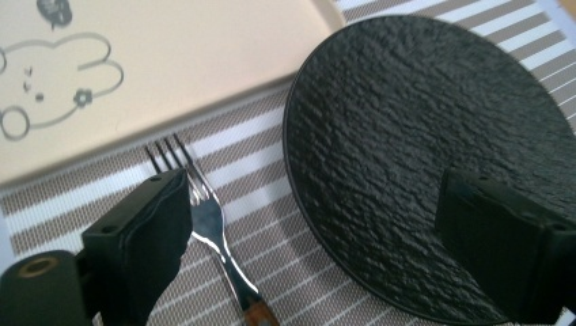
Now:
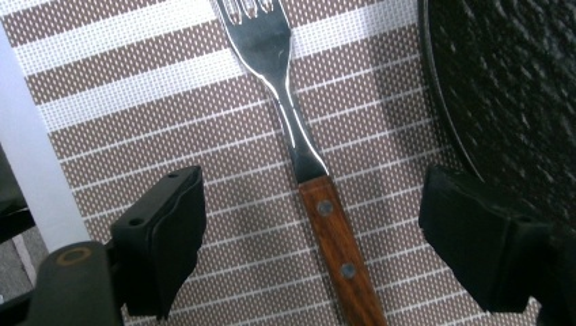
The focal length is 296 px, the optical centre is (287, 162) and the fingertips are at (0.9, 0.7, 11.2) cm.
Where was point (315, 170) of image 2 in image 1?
[254, 298]
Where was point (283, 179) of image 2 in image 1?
[231, 312]
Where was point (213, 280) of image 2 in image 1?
out of view
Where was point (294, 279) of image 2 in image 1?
out of view
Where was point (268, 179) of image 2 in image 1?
[220, 315]
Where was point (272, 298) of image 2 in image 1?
out of view
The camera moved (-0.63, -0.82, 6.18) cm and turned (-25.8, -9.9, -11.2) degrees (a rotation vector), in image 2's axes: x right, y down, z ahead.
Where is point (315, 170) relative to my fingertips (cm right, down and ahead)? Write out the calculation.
Match in image 1: (254, 298)
Lens distortion: small
Corrected for the turn = (254, 298) rotated by (25.8, 9.9, 11.2) degrees = (296, 153)
Shift in x = 296 - 315 = -19 px
Pixels from centre = 296 - 287 = 9 px
Depth = (focal length · move right - pixels from centre · move ahead) / shift = (296 · (-0.63) - 9 · 6.18) / (-19) = (-186.48 - 55.62) / (-19) = -242.1 / (-19) = 12.7 cm
Right of the camera = (x - centre x) · depth / focal length = (315 - 287) · 12.7 / 296 = 1.2 cm
Down from the camera = (y - centre y) · depth / focal length = (170 - 162) · 12.7 / 296 = 0.3 cm
From the fingertips = (right, down, depth) - fingertips = (1.2, 0.3, 12.7) - (0.9, 0.7, 11.2) = (0.3, -0.4, 1.5) cm
Between the fingers? maybe
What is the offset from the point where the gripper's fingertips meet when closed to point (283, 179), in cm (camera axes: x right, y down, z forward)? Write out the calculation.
Match in image 1: (231, 312)
Lens distortion: small
Corrected for the turn = (231, 312) rotated by (25.8, 9.9, 11.2) degrees = (274, 160)
Shift in y = 160 - 179 = -19 px
Pixels from centre = 160 - 162 = -2 px
Depth = (focal length · move down - pixels from centre · move ahead) / shift = (296 · (-0.82) - (-2) · 6.18) / (-19) = (-242.72 - (-12.36)) / (-19) = -230.36 / (-19) = 12.1 cm
Right of the camera = (x - centre x) · depth / focal length = (283 - 287) · 12.1 / 296 = -0.2 cm
Down from the camera = (y - centre y) · depth / focal length = (179 - 162) · 12.1 / 296 = 0.7 cm
From the fingertips = (right, down, depth) - fingertips = (-0.2, 0.7, 12.1) - (0.9, 0.7, 11.2) = (-1.1, 0.0, 0.9) cm
Between the fingers? maybe
